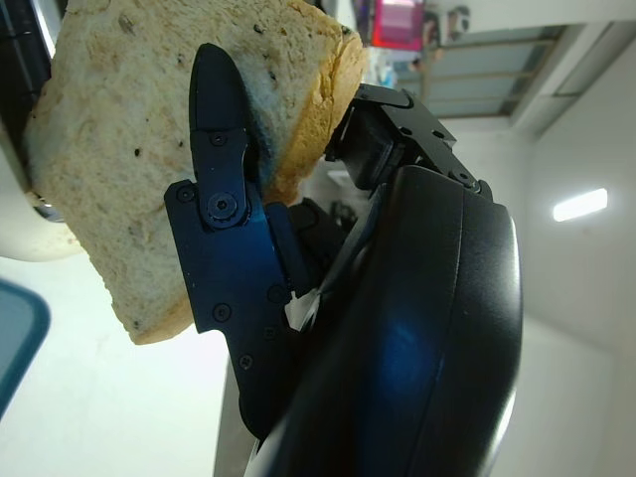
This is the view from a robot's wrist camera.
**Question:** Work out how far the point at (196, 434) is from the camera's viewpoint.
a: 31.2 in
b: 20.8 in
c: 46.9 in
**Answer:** b

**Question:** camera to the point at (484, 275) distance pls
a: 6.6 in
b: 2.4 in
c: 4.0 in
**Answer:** b

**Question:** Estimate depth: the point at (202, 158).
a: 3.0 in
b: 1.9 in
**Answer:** a

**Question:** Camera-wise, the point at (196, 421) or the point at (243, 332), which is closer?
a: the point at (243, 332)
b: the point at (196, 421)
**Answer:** a

